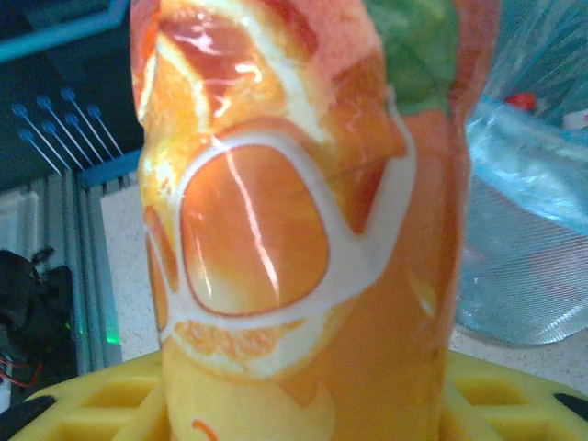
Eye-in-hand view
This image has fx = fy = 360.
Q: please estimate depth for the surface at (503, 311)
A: The depth is 32.6 cm.
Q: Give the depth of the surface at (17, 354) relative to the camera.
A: I'd say 39.7 cm.
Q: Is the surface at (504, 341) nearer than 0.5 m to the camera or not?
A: yes
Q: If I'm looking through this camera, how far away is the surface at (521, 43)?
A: About 32.1 cm.
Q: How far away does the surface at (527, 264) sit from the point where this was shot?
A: Depth: 25.8 cm.
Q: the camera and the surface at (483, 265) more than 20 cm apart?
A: yes
